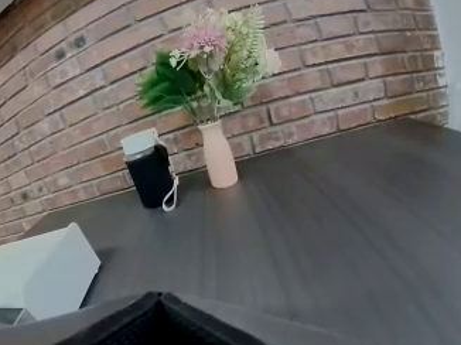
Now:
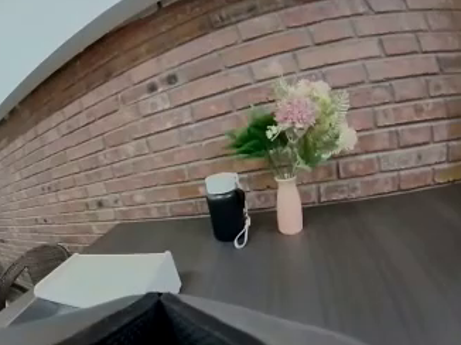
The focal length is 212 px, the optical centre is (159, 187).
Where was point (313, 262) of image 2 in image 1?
[253, 211]
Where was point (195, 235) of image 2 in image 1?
[122, 207]
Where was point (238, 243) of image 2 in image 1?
[166, 207]
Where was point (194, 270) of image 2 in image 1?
[117, 246]
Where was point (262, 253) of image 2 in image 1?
[194, 213]
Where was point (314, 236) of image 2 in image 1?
[252, 186]
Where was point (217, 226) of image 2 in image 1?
[142, 192]
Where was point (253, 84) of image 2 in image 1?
[166, 34]
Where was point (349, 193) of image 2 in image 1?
[285, 139]
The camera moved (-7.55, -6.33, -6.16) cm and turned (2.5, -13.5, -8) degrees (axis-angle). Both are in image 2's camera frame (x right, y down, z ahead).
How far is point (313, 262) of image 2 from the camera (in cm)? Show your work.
Match in image 1: (253, 211)
Lens distortion: too large to triangulate
Depth: about 33.0 cm
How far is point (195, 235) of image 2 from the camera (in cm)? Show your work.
Match in image 1: (122, 207)
Lens distortion: small
With the camera's turn undone = (122, 207) rotated by (-2.5, 13.5, 8) degrees = (169, 214)
Shift in x = 169 - 195 = -26 px
Pixels from centre = 169 - 159 = 10 px
Depth = (focal length * move right - pixels from centre * move ahead) / shift = (212 * (-7.55) - 10 * (-6.16)) / (-26) = (-1600.6 - (-61.6)) / (-26) = -1539 / (-26) = 59.2 cm
